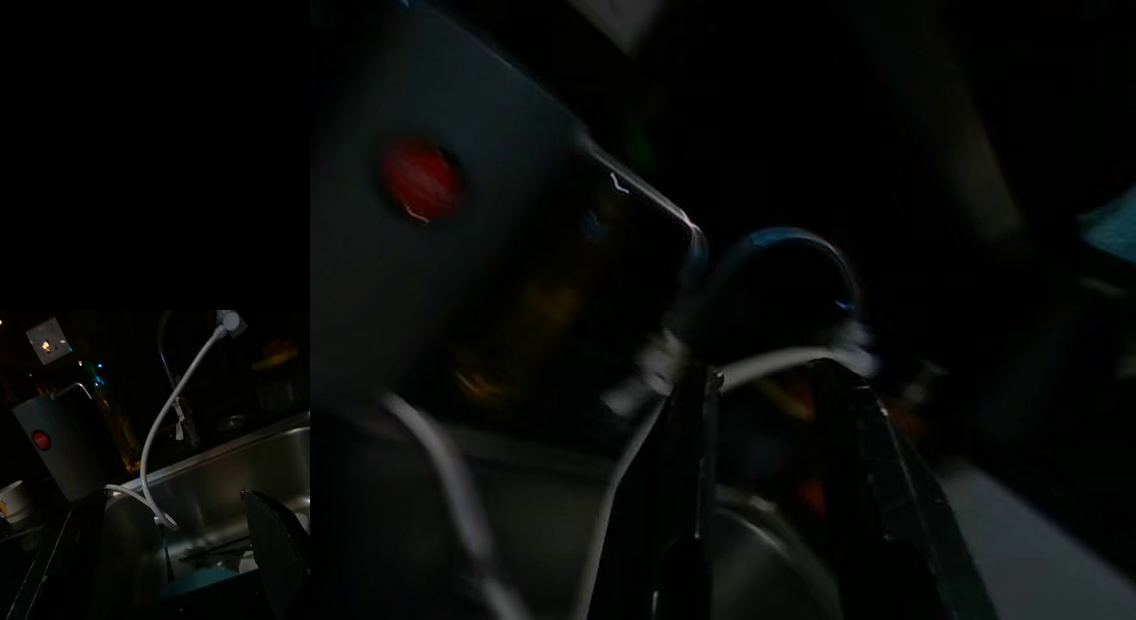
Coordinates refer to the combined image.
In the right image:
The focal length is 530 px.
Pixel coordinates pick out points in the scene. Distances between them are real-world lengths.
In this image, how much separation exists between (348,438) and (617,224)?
0.845 feet

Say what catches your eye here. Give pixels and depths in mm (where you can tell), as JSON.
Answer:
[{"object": "red button", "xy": [420, 181], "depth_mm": 293}, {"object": "white hose", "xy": [761, 369]}]

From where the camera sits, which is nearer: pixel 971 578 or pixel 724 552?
pixel 971 578

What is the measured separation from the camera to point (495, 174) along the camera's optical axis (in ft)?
1.04

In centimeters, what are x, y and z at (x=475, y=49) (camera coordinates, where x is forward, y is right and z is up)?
(28.2, -13.6, 14.0)

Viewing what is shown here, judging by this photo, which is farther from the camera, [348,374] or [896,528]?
[348,374]

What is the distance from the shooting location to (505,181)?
32.5 centimetres

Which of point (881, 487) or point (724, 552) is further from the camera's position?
point (724, 552)

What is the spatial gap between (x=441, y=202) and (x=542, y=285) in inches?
6.19

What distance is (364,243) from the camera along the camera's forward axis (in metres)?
0.30

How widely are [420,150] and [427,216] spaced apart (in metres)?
0.04

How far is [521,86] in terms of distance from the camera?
0.30 meters

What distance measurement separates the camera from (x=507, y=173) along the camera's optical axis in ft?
1.06

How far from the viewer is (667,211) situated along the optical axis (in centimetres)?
35.0

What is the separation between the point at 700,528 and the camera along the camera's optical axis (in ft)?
0.22

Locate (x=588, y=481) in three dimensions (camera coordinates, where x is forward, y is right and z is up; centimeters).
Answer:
(52.1, -13.9, -16.8)

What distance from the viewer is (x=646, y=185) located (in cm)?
35.3

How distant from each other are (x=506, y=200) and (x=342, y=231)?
0.09 metres
